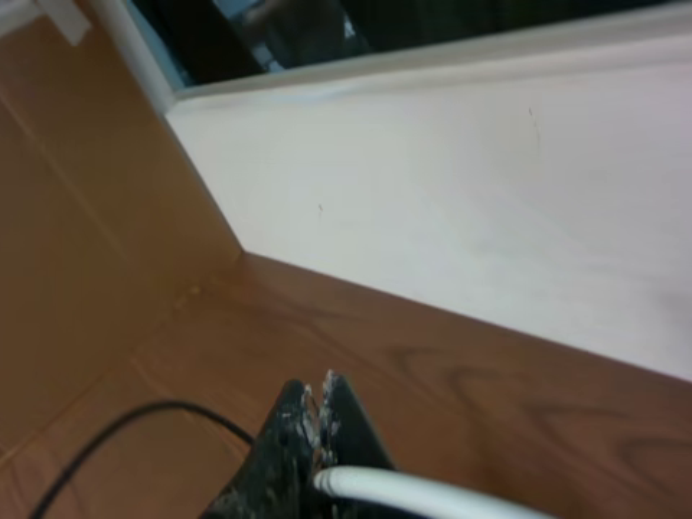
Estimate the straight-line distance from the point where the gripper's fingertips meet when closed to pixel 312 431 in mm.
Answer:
17

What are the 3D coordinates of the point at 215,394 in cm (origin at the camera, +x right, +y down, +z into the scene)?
(-21.7, 22.3, 75.7)

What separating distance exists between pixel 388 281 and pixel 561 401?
312 mm

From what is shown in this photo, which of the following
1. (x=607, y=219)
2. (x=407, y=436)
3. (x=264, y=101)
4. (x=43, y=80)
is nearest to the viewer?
(x=607, y=219)

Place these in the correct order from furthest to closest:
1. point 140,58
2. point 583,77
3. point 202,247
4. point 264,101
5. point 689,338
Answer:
point 202,247 → point 140,58 → point 264,101 → point 689,338 → point 583,77

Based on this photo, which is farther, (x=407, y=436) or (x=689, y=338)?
(x=407, y=436)

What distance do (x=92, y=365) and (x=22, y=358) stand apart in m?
0.127

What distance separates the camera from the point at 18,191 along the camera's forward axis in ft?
2.415

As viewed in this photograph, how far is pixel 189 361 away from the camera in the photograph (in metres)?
0.848

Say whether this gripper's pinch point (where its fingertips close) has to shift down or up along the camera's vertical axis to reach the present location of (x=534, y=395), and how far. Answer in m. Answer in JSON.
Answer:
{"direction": "down", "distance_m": 0.127}

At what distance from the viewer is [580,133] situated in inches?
16.64

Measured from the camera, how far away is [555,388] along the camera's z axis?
573 millimetres

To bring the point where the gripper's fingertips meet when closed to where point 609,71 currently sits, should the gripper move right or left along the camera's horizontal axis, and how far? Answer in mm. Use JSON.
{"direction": "right", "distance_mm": 211}

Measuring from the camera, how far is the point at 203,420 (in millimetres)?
720

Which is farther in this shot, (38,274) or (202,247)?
(202,247)

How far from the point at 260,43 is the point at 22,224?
50.1 cm

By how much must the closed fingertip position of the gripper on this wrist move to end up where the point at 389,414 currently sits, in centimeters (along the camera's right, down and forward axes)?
(6.4, 16.9, 52.6)

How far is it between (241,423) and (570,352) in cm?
46.1

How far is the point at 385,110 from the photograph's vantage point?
1.779 feet

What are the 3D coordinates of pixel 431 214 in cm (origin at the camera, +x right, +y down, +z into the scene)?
(10.7, -5.8, 60.6)

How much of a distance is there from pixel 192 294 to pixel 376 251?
0.475 meters

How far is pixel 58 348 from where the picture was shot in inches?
32.40

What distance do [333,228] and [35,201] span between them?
0.515 meters

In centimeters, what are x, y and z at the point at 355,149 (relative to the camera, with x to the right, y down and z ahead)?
(1.1, -14.5, 61.8)

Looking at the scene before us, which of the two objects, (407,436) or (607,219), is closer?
(607,219)

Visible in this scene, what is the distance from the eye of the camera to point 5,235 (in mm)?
733

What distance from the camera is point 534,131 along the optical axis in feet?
1.468
